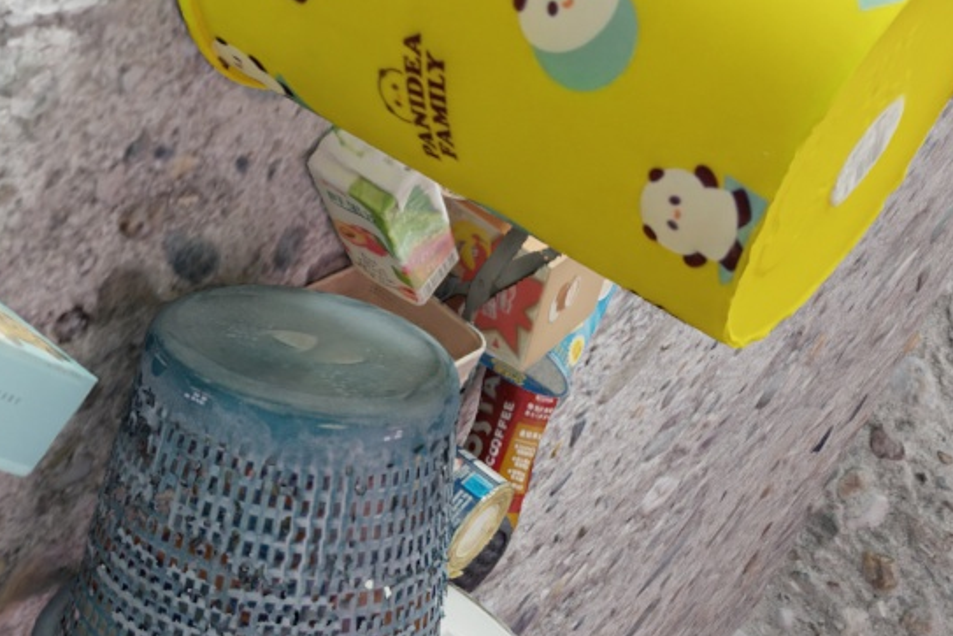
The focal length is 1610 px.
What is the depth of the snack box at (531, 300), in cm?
96.5
